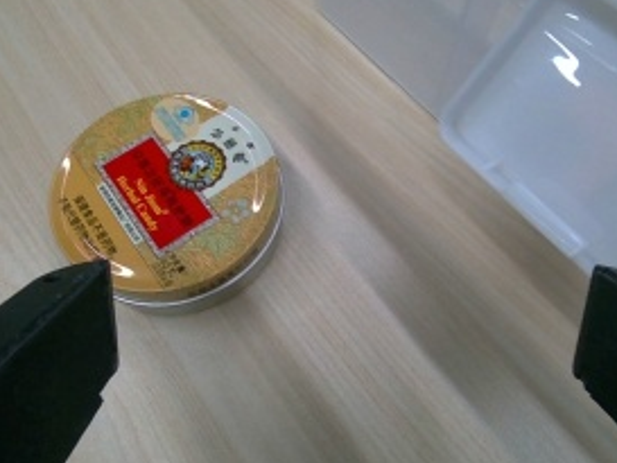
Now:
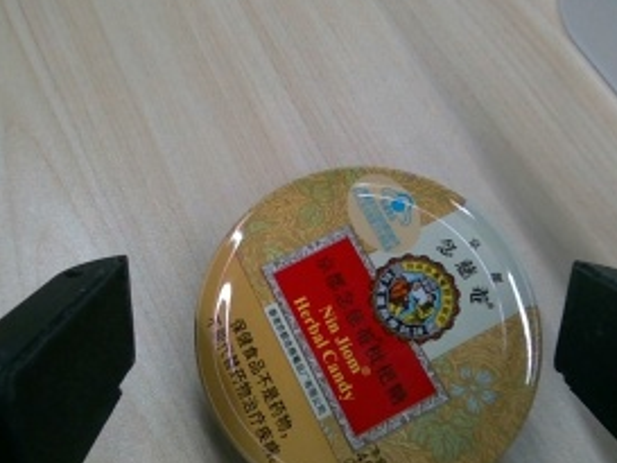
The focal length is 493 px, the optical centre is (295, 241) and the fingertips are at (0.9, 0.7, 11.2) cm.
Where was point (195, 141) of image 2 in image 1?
[59, 113]
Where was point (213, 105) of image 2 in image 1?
[71, 88]
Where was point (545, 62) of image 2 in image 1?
[306, 31]
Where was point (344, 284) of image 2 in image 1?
[150, 164]
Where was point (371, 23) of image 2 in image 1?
[184, 22]
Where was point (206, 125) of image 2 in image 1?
[67, 102]
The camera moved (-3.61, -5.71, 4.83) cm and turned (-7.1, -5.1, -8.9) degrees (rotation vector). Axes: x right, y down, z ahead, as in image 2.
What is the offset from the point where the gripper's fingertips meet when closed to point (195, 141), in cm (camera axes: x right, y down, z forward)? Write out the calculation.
Match in image 1: (59, 113)
Lens distortion: small
Corrected for the turn = (59, 113) rotated by (7.1, 5.1, 8.9) degrees = (129, 19)
Shift in y = 19 - 141 = -122 px
Pixels from centre = 19 - 241 = -222 px
Depth = (focal length * move down - pixels from centre * move ahead) / shift = (493 * (-5.71) - (-222) * 4.83) / (-122) = (-2815.03 - (-1072.26)) / (-122) = -1742.77 / (-122) = 14.3 cm
Right of the camera = (x - centre x) * depth / focal length = (195 - 295) * 14.3 / 493 = -2.9 cm
Down from the camera = (y - centre y) * depth / focal length = (141 - 241) * 14.3 / 493 = -2.9 cm
From the fingertips = (right, down, depth) - fingertips = (-2.9, -2.9, 14.3) - (0.9, 0.7, 11.2) = (-3.8, -3.6, 3.1) cm
Between the fingers? no
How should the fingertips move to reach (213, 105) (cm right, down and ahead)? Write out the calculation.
Match in image 1: (71, 88)
Lens distortion: small
Corrected for the turn = (71, 88) rotated by (7.1, 5.1, 8.9) degrees = (143, -6)
Shift in y = -6 - 105 = -111 px
Pixels from centre = -6 - 241 = -247 px
Depth = (focal length * move down - pixels from centre * move ahead) / shift = (493 * (-5.71) - (-247) * 4.83) / (-111) = (-2815.03 - (-1193.01)) / (-111) = -1622.02 / (-111) = 14.6 cm
Right of the camera = (x - centre x) * depth / focal length = (213 - 295) * 14.6 / 493 = -2.4 cm
Down from the camera = (y - centre y) * depth / focal length = (105 - 241) * 14.6 / 493 = -4.0 cm
From the fingertips = (right, down, depth) - fingertips = (-2.4, -4.0, 14.6) - (0.9, 0.7, 11.2) = (-3.3, -4.7, 3.4) cm
Between the fingers? no
